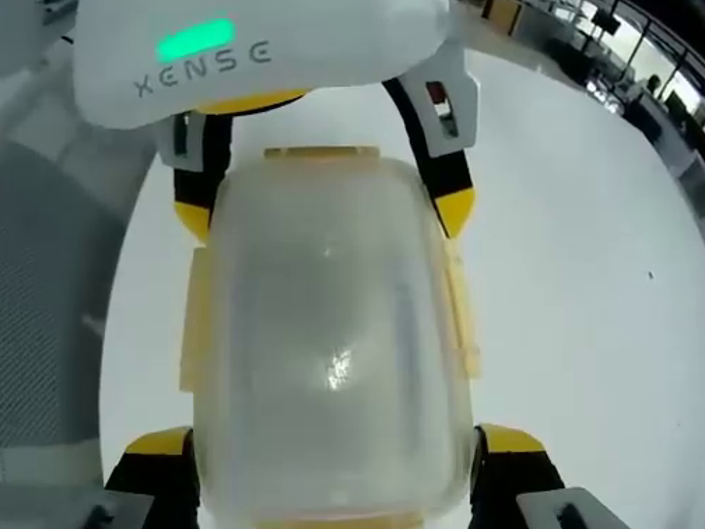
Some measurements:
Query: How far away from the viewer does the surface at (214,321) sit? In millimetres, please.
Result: roughly 114mm
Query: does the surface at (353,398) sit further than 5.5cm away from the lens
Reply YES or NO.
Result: YES
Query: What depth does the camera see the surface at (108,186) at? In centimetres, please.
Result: roughly 20.8cm
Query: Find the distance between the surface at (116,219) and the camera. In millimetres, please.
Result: roughly 217mm
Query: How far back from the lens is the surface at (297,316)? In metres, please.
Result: roughly 0.121m
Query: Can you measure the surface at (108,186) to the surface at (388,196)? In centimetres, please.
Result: roughly 26.1cm
